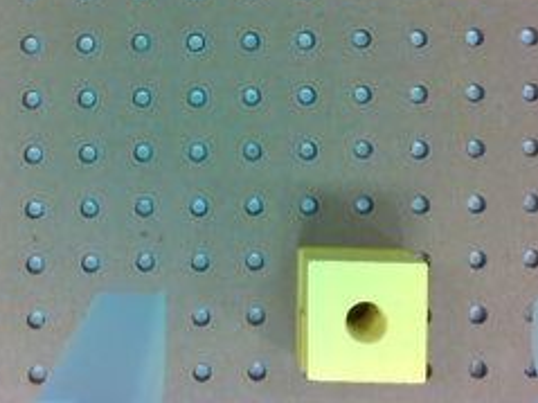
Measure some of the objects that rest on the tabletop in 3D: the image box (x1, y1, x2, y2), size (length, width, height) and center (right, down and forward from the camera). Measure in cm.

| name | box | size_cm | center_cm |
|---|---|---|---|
| yellow block | [297, 248, 428, 383] | [6.3, 6.2, 3.7] | [4.4, 5.5, 37.5] |

